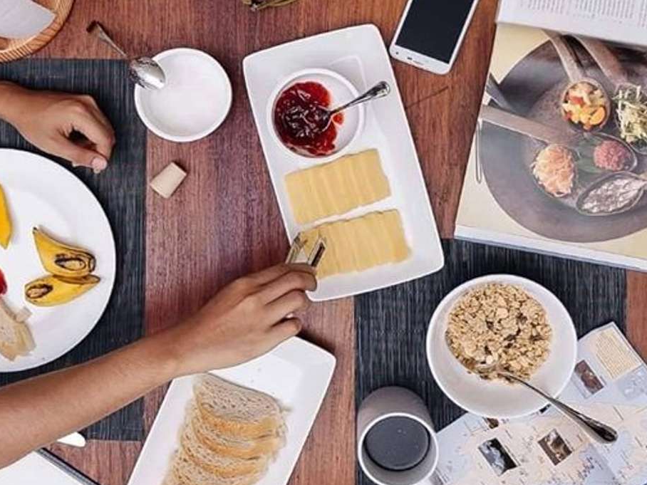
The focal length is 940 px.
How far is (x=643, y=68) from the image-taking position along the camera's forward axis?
98 centimetres

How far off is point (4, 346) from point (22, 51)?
1.04ft

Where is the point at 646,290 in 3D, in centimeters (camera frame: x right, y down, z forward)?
(34, 5, 100)

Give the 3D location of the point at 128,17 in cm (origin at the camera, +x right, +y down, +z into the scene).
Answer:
(-21, -24, 100)

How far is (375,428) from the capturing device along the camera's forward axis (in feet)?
3.14

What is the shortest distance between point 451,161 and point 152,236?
330mm

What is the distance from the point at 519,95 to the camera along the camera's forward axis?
979 mm

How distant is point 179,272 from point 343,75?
0.28 meters

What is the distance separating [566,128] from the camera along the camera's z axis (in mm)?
979

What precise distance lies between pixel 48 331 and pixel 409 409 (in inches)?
15.4

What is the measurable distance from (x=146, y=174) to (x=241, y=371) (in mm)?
239

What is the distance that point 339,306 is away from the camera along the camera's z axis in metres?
1.01

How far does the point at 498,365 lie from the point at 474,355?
27 millimetres

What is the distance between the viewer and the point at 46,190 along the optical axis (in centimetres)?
99

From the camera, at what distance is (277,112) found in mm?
969

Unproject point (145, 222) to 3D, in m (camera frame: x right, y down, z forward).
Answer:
(-0.19, -0.02, 1.01)

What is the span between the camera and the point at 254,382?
102 cm

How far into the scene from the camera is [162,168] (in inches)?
39.5
